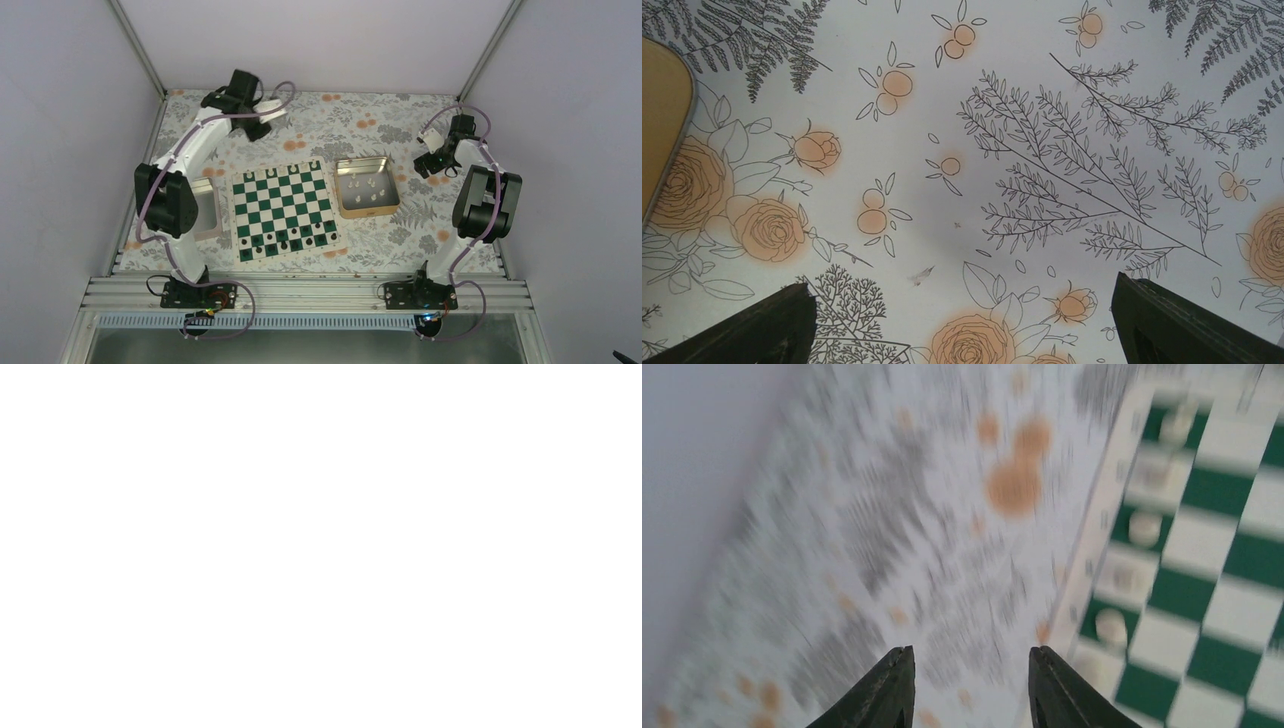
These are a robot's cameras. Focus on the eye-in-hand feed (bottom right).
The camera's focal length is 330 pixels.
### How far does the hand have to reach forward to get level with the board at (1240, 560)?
12.3cm.

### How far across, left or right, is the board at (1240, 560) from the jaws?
It comes to 18.2cm right.

